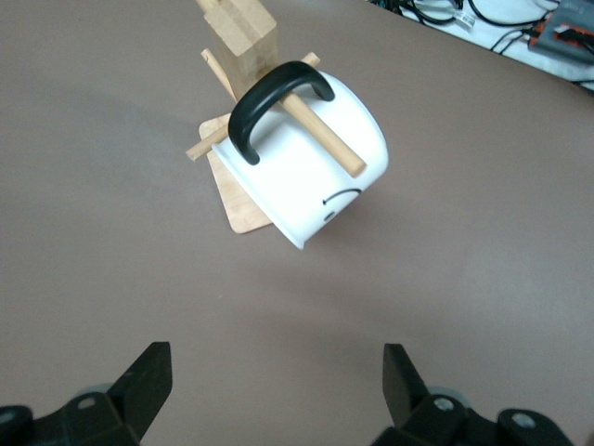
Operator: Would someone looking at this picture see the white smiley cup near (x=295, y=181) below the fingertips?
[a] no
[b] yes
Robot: a
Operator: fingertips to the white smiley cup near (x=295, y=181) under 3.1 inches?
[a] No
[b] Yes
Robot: a
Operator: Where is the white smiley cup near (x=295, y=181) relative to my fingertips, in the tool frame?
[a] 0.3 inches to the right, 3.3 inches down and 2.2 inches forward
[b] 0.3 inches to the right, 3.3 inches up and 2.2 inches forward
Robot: b
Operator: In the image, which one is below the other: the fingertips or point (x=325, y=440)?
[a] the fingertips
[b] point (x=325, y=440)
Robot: b
